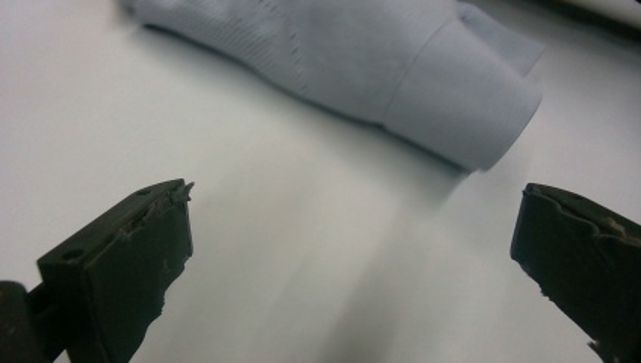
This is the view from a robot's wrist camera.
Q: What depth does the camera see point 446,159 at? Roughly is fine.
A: I'd say 190 millimeters.
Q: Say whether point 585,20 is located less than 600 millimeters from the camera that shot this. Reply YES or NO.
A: YES
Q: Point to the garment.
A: 446,114
